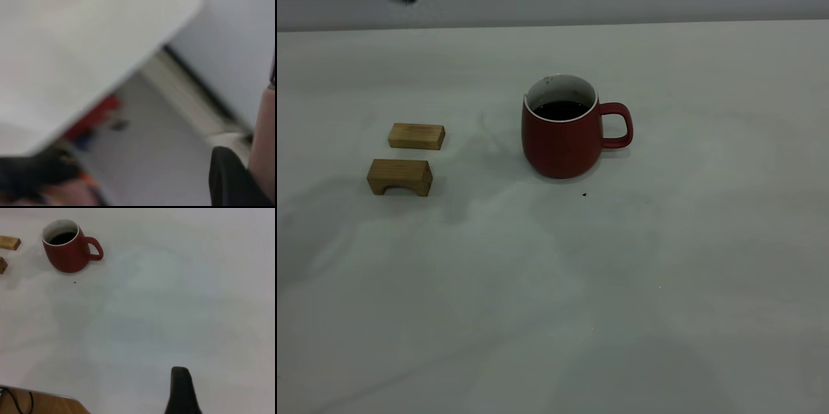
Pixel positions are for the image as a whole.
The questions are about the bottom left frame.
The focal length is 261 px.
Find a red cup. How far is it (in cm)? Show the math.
Pixel: (66, 248)
Edges: (47, 256), (85, 236)
Size in the image = √((85 - 47)² + (256 - 236)²) = 43 px
Actual size ≈ 9.3 cm
Depth = focal length × actual size / size in the image = 261 × 9.3 / 43 = 56.4 cm
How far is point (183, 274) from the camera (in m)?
0.595
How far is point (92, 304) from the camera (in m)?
0.563
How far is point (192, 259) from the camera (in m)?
0.615
